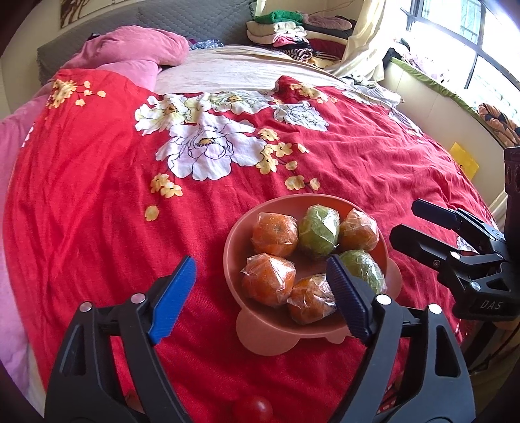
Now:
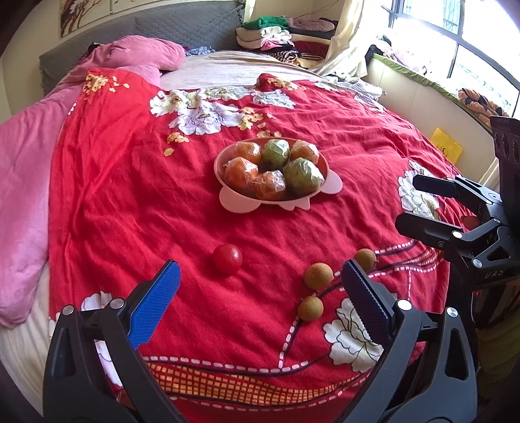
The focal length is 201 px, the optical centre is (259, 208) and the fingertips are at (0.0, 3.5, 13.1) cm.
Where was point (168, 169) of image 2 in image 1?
[151, 254]
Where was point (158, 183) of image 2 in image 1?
[138, 281]
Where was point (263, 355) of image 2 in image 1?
out of view
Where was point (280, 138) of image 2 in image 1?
[323, 197]
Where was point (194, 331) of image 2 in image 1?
out of view
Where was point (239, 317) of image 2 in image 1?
out of view
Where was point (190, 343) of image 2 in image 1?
out of view
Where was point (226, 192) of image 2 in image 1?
[247, 322]
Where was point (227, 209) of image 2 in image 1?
[250, 350]
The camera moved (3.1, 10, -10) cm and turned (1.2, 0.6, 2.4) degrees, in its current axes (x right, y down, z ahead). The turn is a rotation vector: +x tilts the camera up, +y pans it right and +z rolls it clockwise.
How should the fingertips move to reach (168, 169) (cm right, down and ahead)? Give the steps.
In image 1: (151, 254)
Lens distortion: too large to triangulate
Estimated depth ≈ 25.0 cm
Right of the camera ≈ -12.4 cm
Down from the camera ≈ -5.4 cm
Offset = (right, down, depth) − fingertips = (-12.4, -5.4, 25.0) − (0.0, 3.5, 13.1) = (-12.4, -8.9, 11.9) cm
Between the fingers? no
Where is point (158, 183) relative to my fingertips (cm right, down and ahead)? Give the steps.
In image 1: (138, 281)
Lens distortion: too large to triangulate
Estimated depth ≈ 23.4 cm
Right of the camera ≈ -13.0 cm
Down from the camera ≈ -3.3 cm
Offset = (right, down, depth) − fingertips = (-13.0, -3.3, 23.4) − (0.0, 3.5, 13.1) = (-13.0, -6.8, 10.3) cm
Between the fingers? no
